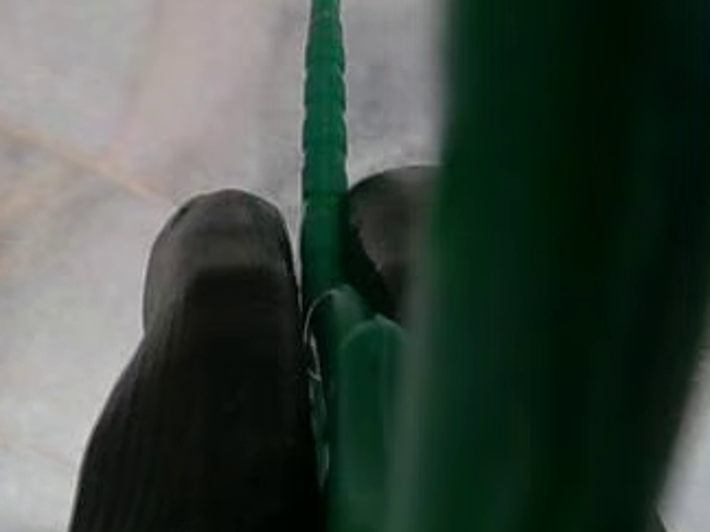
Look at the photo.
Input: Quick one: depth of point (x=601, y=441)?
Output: roughly 8.6 cm
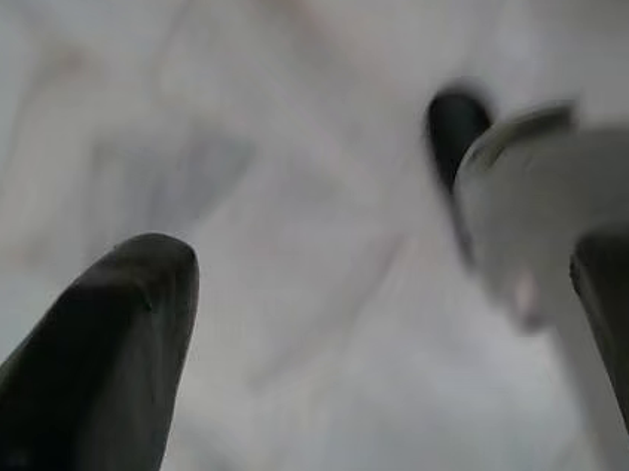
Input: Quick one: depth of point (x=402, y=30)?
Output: roughly 58.9 cm
